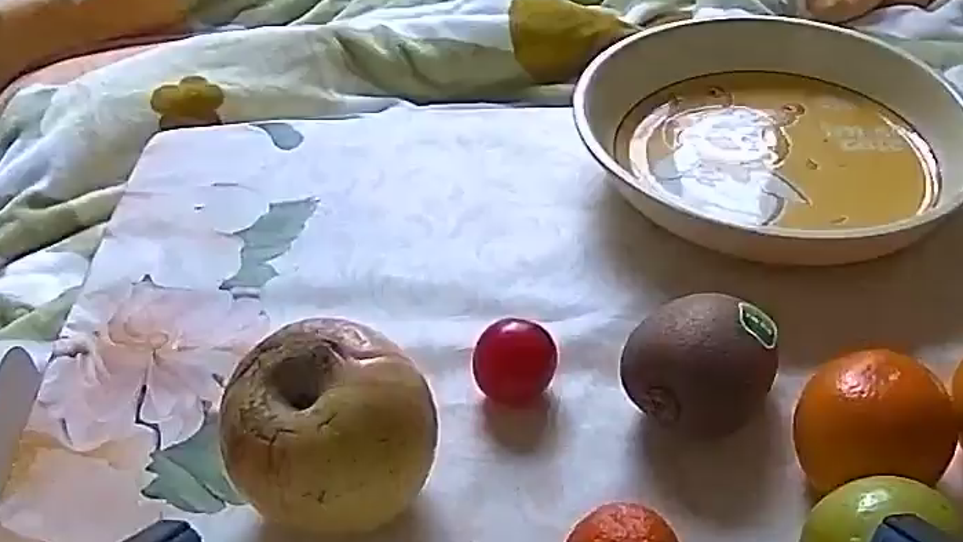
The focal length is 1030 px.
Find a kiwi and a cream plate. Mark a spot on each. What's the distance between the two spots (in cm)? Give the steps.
Kiwi: pixel (700, 362), depth ≈ 34.2 cm
Cream plate: pixel (761, 137), depth ≈ 49.5 cm
Difference across the image ≈ 11.5 cm
Depth difference = 49.5 − 34.2 = 15.3 cm
Total distance = √(difference across the image² + depth difference²) = √(11.5² + 15.3²) = 19.1 cm
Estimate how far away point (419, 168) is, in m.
0.494
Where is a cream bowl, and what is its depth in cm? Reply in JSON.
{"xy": [670, 55], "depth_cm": 52.7}
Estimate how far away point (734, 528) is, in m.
0.332
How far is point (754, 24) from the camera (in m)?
0.534
